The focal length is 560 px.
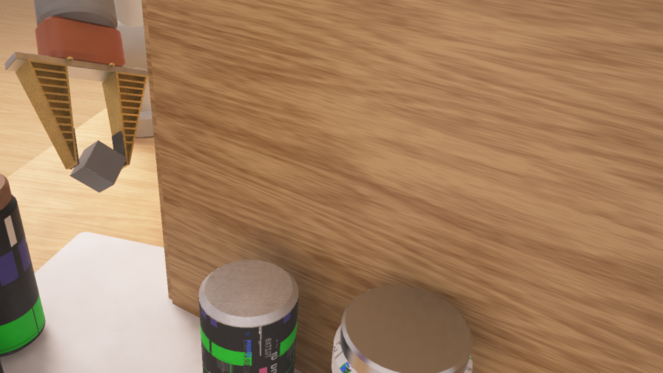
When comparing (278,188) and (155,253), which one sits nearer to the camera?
(278,188)

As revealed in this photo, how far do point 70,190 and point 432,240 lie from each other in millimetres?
512

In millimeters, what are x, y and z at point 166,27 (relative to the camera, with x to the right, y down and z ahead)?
(-115, -110, 391)

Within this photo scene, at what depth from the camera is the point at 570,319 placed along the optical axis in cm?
32.2

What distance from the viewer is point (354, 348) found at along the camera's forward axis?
1.025ft

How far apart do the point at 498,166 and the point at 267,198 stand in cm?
17.2

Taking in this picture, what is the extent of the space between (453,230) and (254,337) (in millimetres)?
140

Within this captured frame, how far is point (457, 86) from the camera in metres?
0.301

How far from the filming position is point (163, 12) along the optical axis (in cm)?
38.8

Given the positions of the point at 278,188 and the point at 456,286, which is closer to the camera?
the point at 456,286

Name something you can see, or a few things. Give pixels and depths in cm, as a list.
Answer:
- block (98,166): 43.4 cm

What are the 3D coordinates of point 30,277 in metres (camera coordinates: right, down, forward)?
(-0.242, 0.073, 0.453)

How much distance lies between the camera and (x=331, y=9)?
1.052 ft

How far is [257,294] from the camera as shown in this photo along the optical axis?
368mm

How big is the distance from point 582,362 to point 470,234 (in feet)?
0.324

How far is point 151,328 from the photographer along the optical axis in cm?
49.9

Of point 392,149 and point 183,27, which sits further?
point 183,27

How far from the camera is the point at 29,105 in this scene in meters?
2.496
